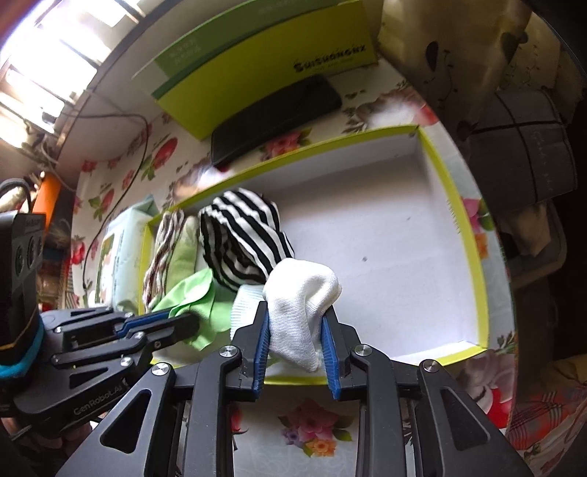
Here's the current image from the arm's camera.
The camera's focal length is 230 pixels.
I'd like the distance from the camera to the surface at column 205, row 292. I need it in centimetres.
15.0
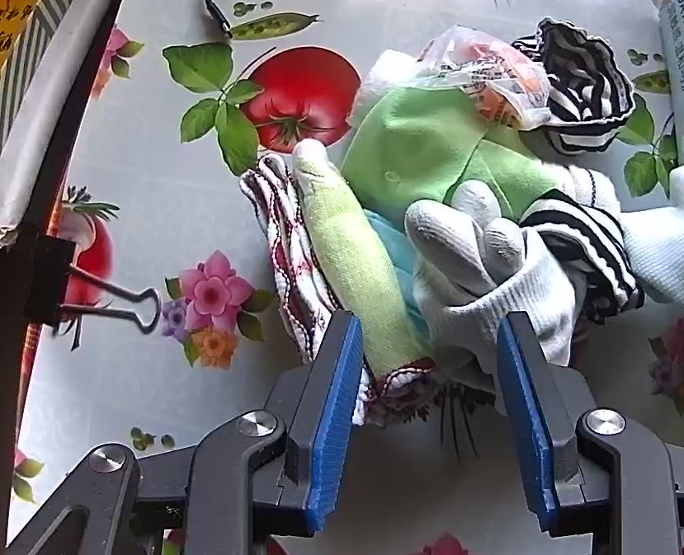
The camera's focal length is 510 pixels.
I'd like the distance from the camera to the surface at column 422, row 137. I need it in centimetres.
20.0
